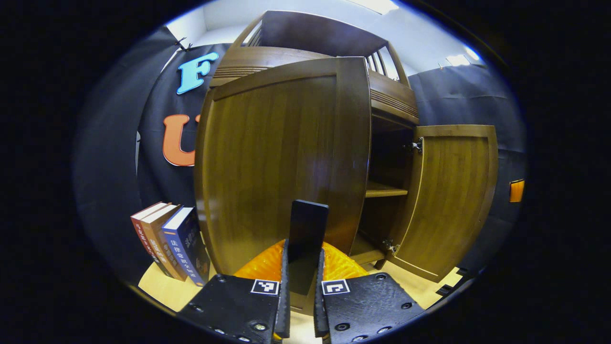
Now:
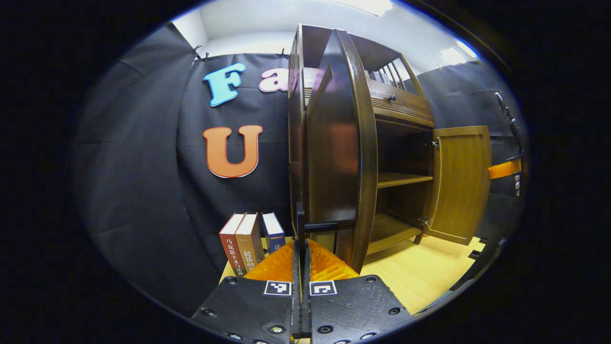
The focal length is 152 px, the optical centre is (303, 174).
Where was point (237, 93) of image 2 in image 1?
[203, 81]
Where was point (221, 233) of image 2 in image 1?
[132, 217]
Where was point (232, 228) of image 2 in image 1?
[143, 215]
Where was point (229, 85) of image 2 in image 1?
[198, 73]
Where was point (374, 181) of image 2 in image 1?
moved
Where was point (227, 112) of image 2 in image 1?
[190, 100]
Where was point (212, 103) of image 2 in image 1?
[178, 91]
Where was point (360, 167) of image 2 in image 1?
moved
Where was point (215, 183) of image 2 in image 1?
[167, 170]
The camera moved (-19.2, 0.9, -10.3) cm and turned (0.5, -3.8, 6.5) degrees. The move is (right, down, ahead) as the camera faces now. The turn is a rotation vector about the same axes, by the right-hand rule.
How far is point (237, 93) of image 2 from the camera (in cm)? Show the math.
Match in image 1: (203, 81)
Lens distortion: too large to triangulate
Depth ≈ 67.4 cm
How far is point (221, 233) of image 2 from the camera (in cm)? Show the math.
Match in image 1: (132, 217)
Lens distortion: too large to triangulate
Depth ≈ 29.5 cm
